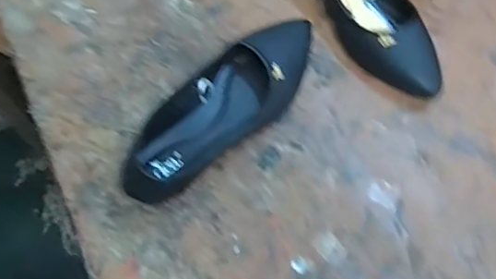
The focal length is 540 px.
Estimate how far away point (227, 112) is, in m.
0.500
